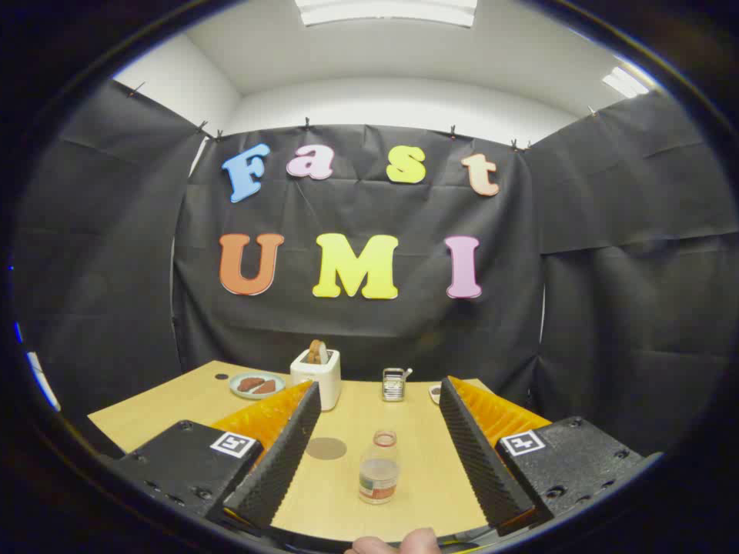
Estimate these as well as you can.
**Range to point (320, 219)?
[A] 108.6 cm
[B] 373.9 cm
[C] 201.5 cm**
[A]

**Please report the distance between the lens and point (396, 207).
[A] 57.5 cm
[B] 108.6 cm**
[B]

**How far away from the viewer does point (498, 116) sit?
[A] 115.9 cm
[B] 365.2 cm
[C] 169.9 cm
[D] 249.1 cm**
[A]

**Length of the straight line joining point (421, 237) and point (320, 219)?
[A] 97.2 cm
[B] 45.1 cm
[C] 21.0 cm
[D] 9.7 cm**
[B]

**Depth to point (389, 115), please.
[A] 56.1 cm
[B] 117.4 cm**
[B]

**what depth is point (309, 172) at
[A] 195.8 cm
[B] 111.9 cm**
[B]

